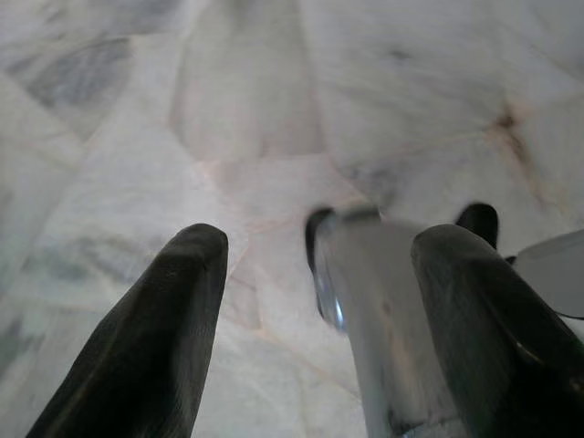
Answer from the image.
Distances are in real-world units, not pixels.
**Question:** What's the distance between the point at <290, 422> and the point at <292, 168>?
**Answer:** 44.2 cm.

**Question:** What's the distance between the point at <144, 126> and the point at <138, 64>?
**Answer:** 10.4 cm.

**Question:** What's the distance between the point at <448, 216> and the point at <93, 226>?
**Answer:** 60.5 cm.

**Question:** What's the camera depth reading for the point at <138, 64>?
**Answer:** 61.7 cm.

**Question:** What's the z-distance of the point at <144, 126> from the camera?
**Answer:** 62.2 cm.

